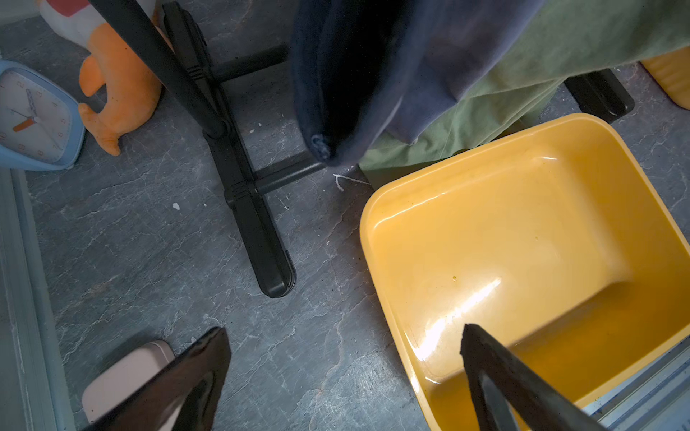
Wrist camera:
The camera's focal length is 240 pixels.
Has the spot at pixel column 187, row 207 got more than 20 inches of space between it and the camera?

No

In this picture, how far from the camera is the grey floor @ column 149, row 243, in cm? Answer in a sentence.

The range from the camera to the grey floor @ column 149, row 243 is 28.7 centimeters.

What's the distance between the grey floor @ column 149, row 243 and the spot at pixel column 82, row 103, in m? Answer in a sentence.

The direct distance between the grey floor @ column 149, row 243 and the spot at pixel column 82, row 103 works out to 0.176 meters.

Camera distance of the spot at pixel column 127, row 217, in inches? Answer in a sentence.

The spot at pixel column 127, row 217 is at a depth of 11.5 inches.

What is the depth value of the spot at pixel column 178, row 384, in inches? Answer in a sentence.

The camera sees the spot at pixel column 178, row 384 at a depth of 2.8 inches.

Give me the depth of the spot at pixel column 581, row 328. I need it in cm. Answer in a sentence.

Seen from the camera, the spot at pixel column 581, row 328 lies at a depth of 29.0 centimeters.

